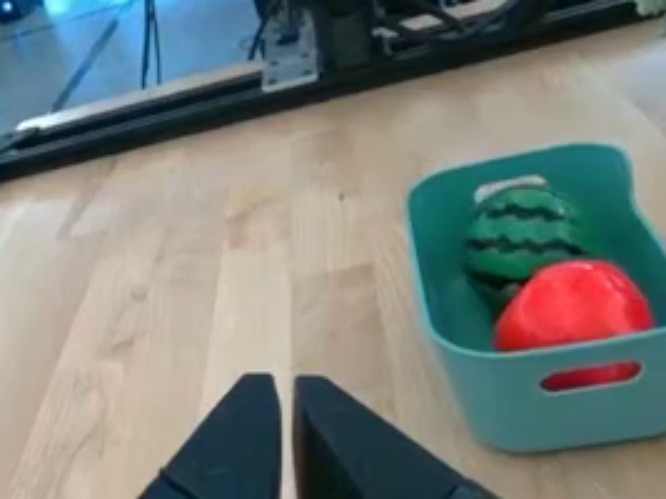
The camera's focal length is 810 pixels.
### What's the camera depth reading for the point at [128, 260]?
54.1 cm.

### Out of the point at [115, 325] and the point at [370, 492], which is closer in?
The point at [370, 492].

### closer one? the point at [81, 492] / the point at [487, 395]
The point at [487, 395].

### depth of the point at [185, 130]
72.5 cm.

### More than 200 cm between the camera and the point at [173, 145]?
No.

